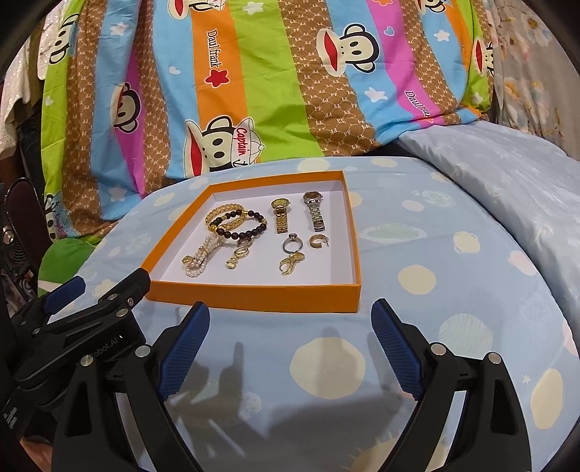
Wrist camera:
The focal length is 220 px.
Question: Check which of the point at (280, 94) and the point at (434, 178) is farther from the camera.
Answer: Ranking the point at (280, 94) and the point at (434, 178) by depth, the farther comes out as the point at (280, 94).

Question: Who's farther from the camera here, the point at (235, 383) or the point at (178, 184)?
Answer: Seen from the camera, of the point at (235, 383) and the point at (178, 184) the further one is the point at (178, 184).

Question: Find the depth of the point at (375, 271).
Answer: Looking through the camera, the point at (375, 271) is about 188 mm away.

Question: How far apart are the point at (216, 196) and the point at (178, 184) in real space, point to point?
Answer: The vector from the point at (216, 196) to the point at (178, 184) has a length of 208 mm.

